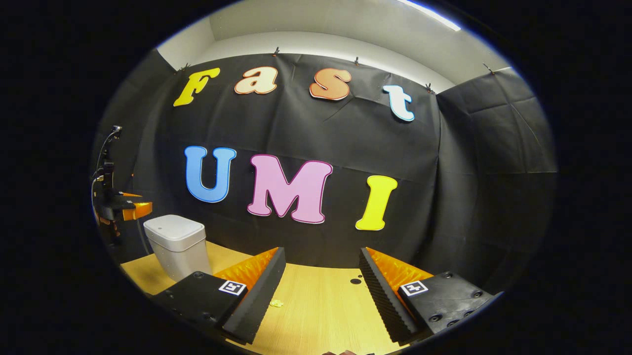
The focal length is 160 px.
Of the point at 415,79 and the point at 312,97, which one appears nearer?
the point at 312,97

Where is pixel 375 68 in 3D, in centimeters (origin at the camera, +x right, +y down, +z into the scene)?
(34.4, -78.4, 67.5)

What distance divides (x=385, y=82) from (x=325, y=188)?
76.1 centimetres

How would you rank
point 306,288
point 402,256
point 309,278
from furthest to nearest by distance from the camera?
point 402,256, point 309,278, point 306,288

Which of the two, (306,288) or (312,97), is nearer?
(306,288)

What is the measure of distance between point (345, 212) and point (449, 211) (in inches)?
20.89

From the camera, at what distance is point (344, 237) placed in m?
0.647

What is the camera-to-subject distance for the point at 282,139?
0.611 m

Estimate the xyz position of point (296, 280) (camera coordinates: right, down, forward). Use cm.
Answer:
(-9.2, 47.5, 54.4)

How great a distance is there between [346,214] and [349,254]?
0.773ft

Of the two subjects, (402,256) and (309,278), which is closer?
(309,278)

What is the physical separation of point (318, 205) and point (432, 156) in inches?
25.01

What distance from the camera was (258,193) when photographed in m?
0.610

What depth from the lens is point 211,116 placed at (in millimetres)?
580

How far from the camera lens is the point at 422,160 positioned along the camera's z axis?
2.106ft

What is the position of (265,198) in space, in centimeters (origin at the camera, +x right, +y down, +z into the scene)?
(-21.7, 7.9, 61.3)

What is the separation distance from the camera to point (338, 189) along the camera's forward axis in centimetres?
62.3

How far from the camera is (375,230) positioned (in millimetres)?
646

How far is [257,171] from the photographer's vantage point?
0.606 metres

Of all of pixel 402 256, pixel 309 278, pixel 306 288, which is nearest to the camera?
pixel 306 288

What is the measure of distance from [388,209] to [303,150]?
463 mm

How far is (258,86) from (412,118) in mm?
801

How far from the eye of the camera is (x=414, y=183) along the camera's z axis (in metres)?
0.640
